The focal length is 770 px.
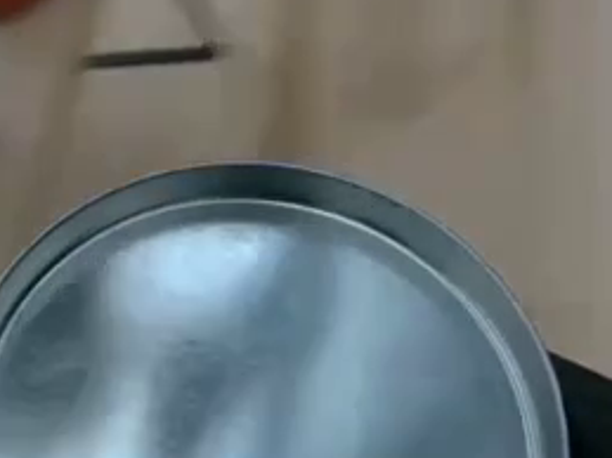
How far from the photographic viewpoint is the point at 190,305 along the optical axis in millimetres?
97

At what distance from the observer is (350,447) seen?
0.091 metres

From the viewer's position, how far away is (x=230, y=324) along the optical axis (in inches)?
3.79

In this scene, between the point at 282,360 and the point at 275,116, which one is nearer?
the point at 282,360

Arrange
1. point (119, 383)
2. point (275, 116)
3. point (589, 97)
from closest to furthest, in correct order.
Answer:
point (119, 383) < point (589, 97) < point (275, 116)

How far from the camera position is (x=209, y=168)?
0.104 m

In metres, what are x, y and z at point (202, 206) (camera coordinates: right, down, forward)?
(-0.014, -0.003, 0.103)

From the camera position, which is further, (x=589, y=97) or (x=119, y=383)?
(x=589, y=97)

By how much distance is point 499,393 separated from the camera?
9.7cm

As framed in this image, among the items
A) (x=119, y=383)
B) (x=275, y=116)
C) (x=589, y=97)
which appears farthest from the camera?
(x=275, y=116)

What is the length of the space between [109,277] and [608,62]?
407 millimetres

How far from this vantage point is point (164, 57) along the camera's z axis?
52.6cm

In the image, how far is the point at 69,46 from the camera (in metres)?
0.341

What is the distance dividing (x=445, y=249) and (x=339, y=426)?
2.8 centimetres

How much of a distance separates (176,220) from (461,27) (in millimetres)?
409

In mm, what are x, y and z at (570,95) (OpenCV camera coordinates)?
(140, -72, 441)

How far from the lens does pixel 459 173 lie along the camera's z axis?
0.436 metres

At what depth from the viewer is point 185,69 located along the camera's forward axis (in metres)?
0.516

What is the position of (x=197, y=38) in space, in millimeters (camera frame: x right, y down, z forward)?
(-76, -131, 525)

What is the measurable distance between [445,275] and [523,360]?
0.014m

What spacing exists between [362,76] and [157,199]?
1.286 feet

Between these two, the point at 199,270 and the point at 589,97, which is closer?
the point at 199,270

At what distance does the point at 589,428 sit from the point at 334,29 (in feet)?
1.444
